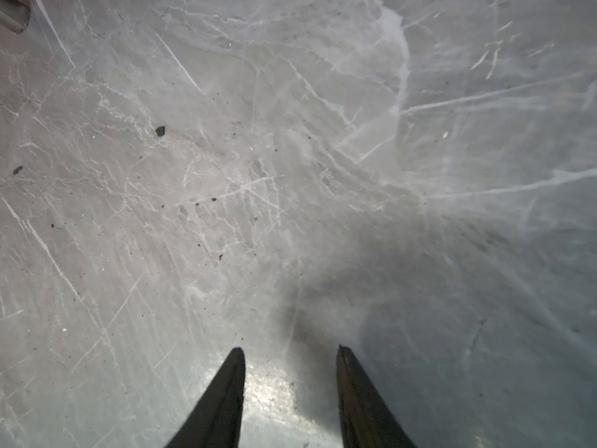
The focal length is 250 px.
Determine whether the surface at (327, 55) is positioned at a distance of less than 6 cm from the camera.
no
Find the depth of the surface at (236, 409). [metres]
0.081 m
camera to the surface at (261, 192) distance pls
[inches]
5.1 in
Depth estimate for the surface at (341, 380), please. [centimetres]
8.8 cm
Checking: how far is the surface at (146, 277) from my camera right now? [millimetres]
145 mm
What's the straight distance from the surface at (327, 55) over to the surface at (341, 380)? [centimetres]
13.7 cm
